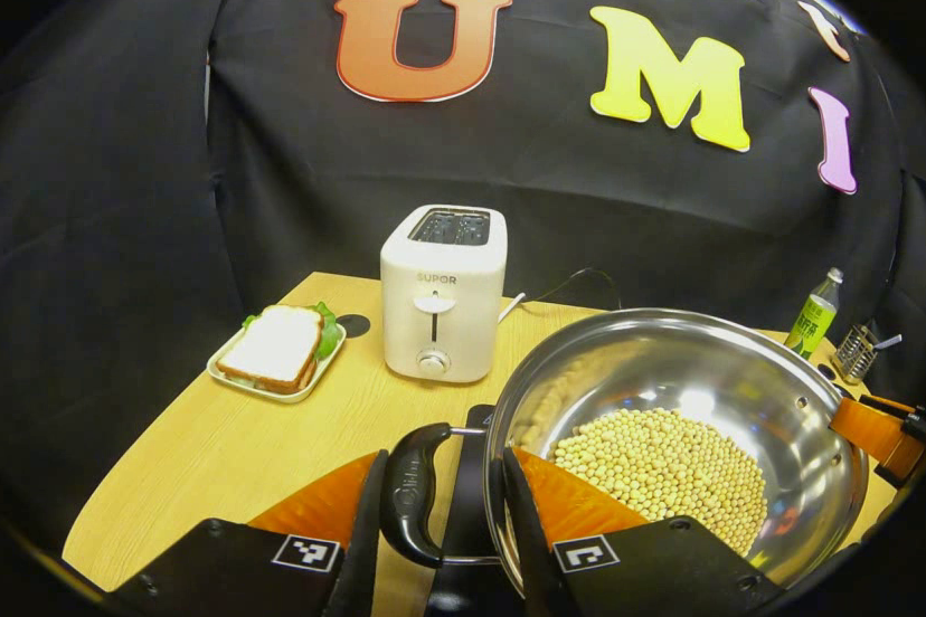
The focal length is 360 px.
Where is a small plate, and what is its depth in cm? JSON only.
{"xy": [298, 396], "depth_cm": 38.9}
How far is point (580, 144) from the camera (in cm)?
55.5
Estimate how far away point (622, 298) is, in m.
0.69
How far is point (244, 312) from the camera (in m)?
0.73
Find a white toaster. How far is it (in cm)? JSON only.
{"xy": [452, 301], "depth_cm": 37.3}
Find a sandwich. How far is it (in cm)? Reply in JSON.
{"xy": [267, 362], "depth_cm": 40.5}
